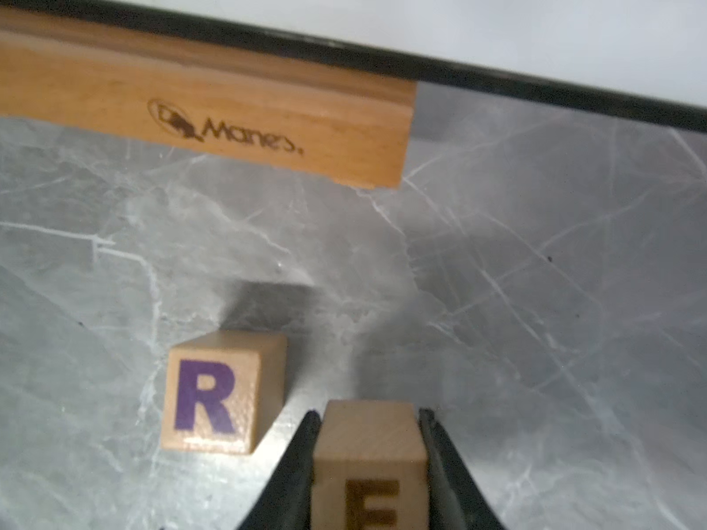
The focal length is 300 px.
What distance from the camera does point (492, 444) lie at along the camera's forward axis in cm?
11.7

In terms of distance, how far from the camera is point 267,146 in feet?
0.24

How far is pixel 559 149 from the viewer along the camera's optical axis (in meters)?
0.12

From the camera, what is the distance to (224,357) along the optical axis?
0.09 metres

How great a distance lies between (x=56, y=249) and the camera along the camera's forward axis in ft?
0.42

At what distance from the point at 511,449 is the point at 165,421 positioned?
0.12 m

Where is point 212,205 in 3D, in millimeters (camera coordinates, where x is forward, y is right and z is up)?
(125, -58, 23)

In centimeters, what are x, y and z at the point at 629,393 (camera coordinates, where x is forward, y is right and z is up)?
(11.5, 10.8, -4.7)

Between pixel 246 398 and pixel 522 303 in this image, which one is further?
pixel 522 303

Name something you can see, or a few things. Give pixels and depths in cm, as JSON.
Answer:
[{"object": "wooden stand", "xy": [153, 92], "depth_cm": 6.7}]

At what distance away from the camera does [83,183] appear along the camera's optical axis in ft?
0.42

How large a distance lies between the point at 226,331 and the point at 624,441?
0.16 meters

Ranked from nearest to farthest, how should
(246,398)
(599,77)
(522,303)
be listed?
(599,77), (246,398), (522,303)

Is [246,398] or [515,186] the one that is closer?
[246,398]

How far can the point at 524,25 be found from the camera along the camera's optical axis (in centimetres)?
5.9

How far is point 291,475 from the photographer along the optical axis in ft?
0.24

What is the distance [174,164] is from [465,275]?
0.421 feet

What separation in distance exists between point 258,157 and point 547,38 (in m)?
0.07
